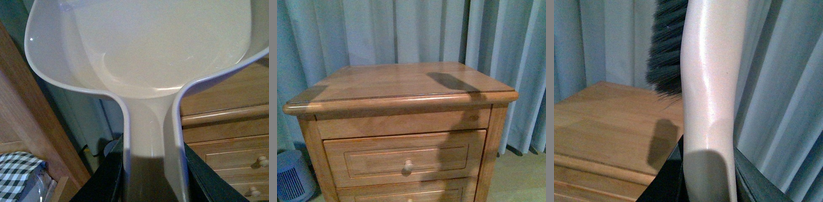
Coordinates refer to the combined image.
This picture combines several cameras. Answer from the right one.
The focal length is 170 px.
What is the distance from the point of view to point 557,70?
599 mm

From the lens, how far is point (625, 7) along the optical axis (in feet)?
1.812

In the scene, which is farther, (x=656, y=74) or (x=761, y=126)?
(x=761, y=126)

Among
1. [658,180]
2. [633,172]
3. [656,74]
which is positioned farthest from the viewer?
[633,172]

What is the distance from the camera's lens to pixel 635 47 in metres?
0.618

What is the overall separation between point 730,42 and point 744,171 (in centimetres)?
5.7

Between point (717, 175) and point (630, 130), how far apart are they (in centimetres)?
39.9

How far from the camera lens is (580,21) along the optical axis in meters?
0.591

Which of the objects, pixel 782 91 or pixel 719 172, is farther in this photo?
pixel 782 91

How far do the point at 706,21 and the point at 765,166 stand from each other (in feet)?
2.431

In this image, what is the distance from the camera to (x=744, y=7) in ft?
0.263

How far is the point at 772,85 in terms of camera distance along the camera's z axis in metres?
0.573

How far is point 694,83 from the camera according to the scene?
7.4 centimetres

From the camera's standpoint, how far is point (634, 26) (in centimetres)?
58.5

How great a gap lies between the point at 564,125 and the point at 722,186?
1.561ft

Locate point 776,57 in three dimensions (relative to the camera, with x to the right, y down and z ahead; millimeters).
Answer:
(280, -146, 529)

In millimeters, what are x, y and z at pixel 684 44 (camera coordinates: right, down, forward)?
(-2, -28, 80)

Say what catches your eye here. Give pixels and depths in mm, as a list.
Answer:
- brush (707,84): 72 mm
- dark bristles (665,54): 100 mm
